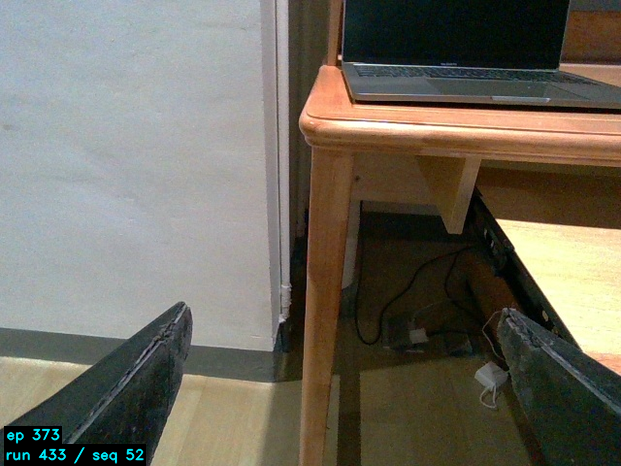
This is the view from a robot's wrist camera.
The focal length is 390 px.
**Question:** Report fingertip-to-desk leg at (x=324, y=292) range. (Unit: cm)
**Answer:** Distance from the claw tips to the desk leg at (x=324, y=292) is estimated at 33 cm.

